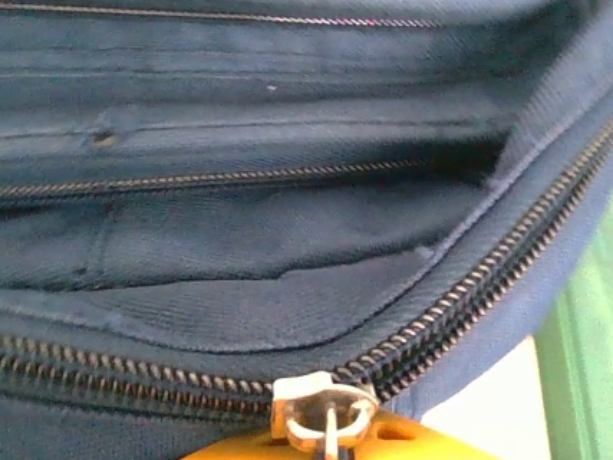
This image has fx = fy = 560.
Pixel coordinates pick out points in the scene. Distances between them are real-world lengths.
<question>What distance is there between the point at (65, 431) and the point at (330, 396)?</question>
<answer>Approx. 4.3 cm</answer>
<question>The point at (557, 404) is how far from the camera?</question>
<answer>Approx. 22.5 cm</answer>
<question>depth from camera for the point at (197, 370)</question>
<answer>Approx. 7.9 cm</answer>
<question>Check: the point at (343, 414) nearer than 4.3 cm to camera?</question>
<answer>No</answer>
